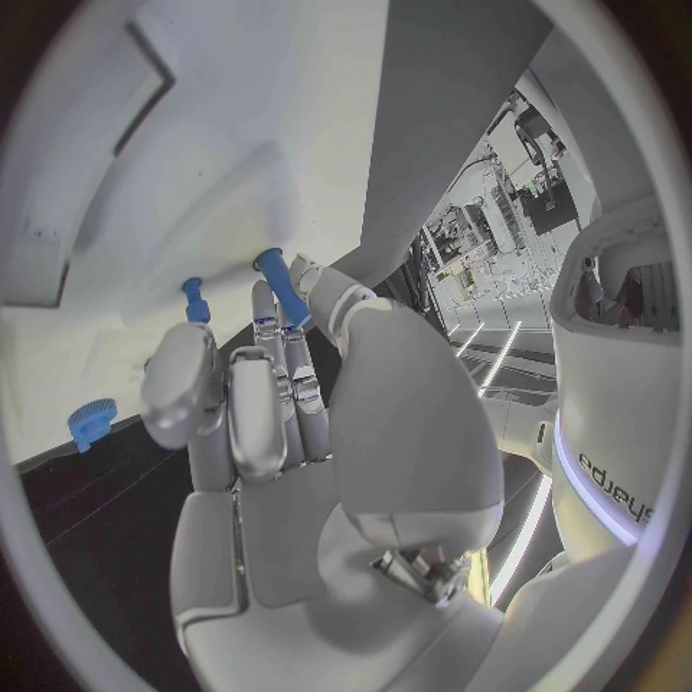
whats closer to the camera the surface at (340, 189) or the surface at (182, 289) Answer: the surface at (182, 289)
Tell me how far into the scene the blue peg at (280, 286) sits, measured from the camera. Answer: 11.8cm
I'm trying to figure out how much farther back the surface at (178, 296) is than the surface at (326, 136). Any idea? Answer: 2.1cm
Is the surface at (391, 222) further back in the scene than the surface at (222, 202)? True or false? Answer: true
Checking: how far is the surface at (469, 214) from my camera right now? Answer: 238.7cm
